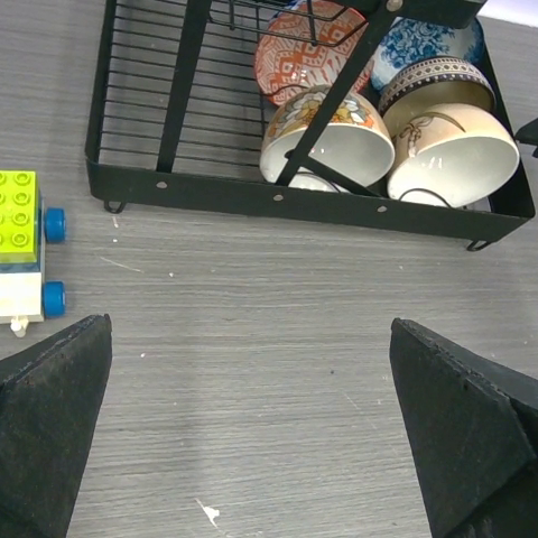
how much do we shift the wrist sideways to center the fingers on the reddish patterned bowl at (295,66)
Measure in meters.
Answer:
Roughly 0.039 m to the right for the reddish patterned bowl at (295,66).
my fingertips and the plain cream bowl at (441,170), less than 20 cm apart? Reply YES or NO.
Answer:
NO
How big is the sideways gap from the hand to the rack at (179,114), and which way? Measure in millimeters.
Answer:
Roughly 47 mm to the left.
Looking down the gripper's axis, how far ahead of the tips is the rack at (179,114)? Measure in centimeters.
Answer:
Roughly 19.5 cm.
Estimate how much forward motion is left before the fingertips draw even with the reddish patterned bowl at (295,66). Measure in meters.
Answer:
Around 0.362 m to go.
